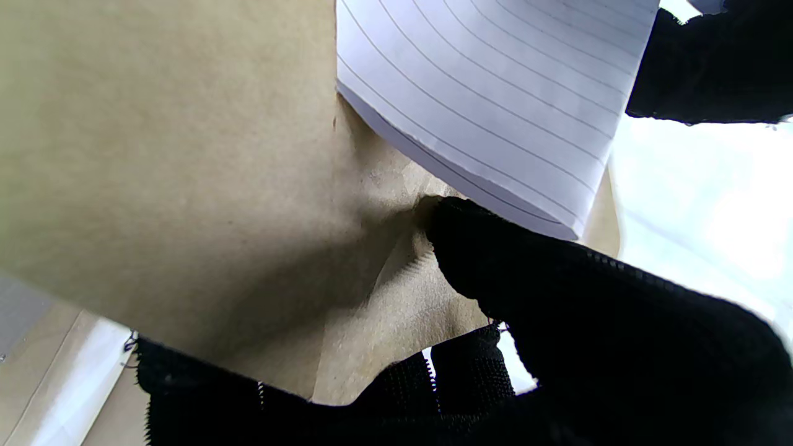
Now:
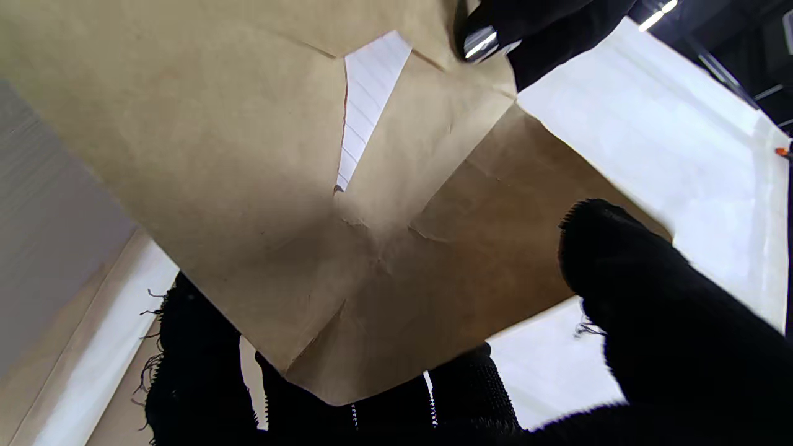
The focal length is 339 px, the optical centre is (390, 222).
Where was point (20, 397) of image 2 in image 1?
[28, 375]
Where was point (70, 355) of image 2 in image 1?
[77, 335]
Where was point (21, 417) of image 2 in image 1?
[30, 394]
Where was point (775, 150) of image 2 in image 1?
out of view
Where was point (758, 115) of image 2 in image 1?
out of view
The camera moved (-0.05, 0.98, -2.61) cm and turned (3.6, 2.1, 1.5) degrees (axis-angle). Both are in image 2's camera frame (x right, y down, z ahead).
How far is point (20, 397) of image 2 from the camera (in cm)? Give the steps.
Same point in image 1: (28, 375)
Lens distortion: too large to triangulate
Depth ≈ 39.4 cm
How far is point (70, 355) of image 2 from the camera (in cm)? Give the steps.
Same point in image 1: (77, 335)
Lens distortion: small
Corrected for the turn = (77, 335) rotated by (-3.6, -2.1, -1.5) degrees = (48, 373)
Parallax in x = 48 − 70 = -22 px
Pixels from centre = 48 − 390 = -342 px
Depth = (focal length × move right − pixels from centre × move ahead) ÷ parallax = (339 × (-0.05) − (-342) × (-2.61)) ÷ (-22) = (-16.95 − 892.62) ÷ (-22) = -909.57 ÷ (-22) = 41.3 cm
